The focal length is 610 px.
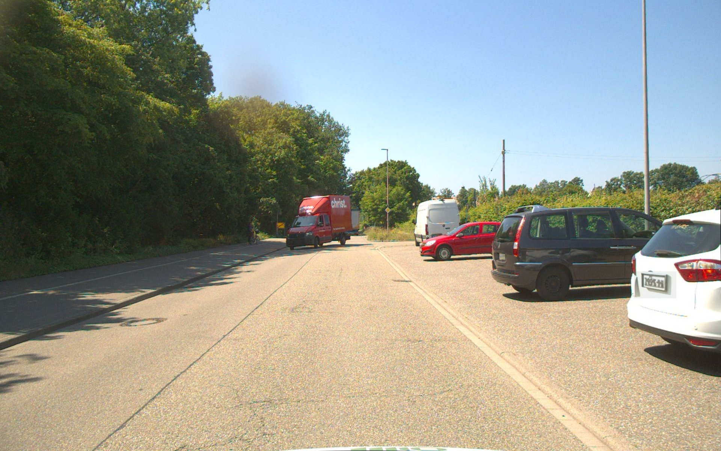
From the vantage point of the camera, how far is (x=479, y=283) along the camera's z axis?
50.8ft

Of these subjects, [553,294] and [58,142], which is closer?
[553,294]

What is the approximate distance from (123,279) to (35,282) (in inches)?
90.4

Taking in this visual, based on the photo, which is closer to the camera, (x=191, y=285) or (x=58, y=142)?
(x=191, y=285)

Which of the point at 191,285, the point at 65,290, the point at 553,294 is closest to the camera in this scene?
the point at 553,294

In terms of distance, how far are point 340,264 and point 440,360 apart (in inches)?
654

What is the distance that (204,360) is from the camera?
22.8ft

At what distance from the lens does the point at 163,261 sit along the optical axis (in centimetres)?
2543

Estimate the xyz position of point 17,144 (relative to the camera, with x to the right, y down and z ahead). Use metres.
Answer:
(-11.08, -2.35, 19.23)

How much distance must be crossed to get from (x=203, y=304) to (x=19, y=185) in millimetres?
13047

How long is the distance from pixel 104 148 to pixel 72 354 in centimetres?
1948

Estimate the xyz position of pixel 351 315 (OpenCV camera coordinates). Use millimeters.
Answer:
(-261, 1538, 10482)

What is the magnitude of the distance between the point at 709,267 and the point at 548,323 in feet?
11.5

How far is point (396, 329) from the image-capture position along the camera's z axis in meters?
9.10

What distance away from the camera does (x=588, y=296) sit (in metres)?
12.1

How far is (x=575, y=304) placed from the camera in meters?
11.0

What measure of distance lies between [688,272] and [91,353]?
7006 millimetres

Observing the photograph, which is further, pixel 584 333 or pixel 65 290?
pixel 65 290

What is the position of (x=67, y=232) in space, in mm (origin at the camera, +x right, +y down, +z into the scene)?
(-10660, 364, 21600)

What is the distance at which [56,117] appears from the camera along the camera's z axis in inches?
732

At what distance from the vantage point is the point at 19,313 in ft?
36.4

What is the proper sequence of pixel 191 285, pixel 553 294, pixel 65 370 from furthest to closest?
pixel 191 285, pixel 553 294, pixel 65 370

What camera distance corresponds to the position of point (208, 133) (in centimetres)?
4367
